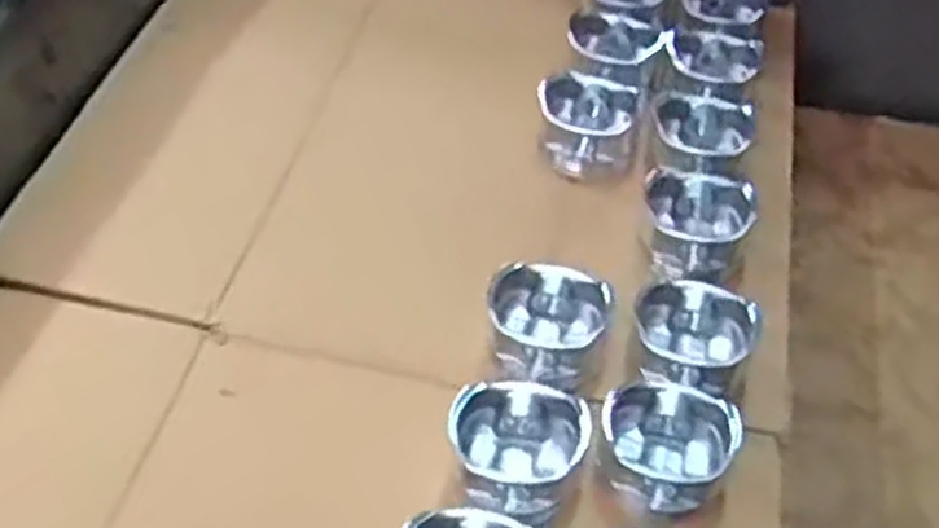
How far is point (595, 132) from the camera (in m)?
0.73
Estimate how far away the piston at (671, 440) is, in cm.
56.9
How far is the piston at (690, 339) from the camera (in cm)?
62.8
